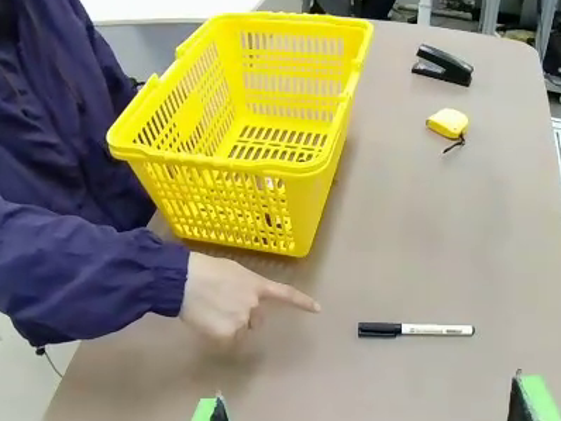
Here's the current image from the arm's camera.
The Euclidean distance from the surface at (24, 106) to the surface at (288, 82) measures sixteen inches.
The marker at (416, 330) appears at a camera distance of twenty-two inches.
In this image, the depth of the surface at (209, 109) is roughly thirty inches.
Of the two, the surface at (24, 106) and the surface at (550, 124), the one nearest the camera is the surface at (24, 106).
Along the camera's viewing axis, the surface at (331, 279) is twenty-five inches out.
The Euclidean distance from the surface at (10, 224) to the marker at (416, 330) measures eighteen inches.
